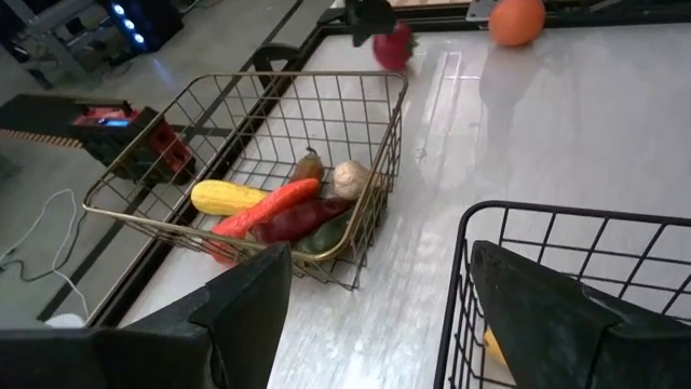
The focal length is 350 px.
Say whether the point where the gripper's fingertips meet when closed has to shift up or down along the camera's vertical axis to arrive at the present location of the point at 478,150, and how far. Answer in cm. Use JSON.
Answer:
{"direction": "up", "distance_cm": 7.8}

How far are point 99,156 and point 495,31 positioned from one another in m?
2.046

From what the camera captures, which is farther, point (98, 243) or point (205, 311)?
point (98, 243)

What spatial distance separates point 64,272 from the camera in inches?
65.27

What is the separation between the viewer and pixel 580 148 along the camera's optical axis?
0.403 metres

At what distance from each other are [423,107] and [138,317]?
451 mm

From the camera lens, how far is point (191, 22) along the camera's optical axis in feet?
11.231

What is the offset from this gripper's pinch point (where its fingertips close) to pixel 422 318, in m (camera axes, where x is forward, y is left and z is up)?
(0.211, -0.058, -0.091)

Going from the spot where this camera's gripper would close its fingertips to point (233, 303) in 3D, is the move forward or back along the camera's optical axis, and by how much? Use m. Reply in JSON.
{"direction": "back", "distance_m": 0.043}

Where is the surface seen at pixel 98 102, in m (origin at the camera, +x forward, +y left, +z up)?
(1.794, 1.297, 0.496)

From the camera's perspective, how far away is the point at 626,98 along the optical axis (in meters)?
0.436

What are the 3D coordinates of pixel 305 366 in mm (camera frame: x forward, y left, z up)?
(317, 40, -154)

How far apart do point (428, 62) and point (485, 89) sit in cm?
12.1

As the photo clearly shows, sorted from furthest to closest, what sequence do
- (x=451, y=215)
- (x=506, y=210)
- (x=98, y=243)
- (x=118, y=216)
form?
1. (x=98, y=243)
2. (x=451, y=215)
3. (x=118, y=216)
4. (x=506, y=210)

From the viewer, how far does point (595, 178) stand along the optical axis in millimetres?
374

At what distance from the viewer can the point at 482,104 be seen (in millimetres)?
487

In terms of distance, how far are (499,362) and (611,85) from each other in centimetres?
40.1

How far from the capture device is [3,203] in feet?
7.017

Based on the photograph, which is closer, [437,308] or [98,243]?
[437,308]

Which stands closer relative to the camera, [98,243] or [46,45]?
[98,243]

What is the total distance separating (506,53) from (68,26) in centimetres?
365.2

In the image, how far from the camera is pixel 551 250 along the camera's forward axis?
0.333m

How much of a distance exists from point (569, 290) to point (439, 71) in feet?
1.777

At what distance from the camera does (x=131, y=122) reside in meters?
1.589

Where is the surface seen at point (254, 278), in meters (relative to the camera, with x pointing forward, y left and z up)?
(0.078, 0.021, -0.018)

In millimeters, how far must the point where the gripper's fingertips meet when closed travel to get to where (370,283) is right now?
253

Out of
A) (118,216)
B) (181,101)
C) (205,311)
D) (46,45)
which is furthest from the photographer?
(46,45)
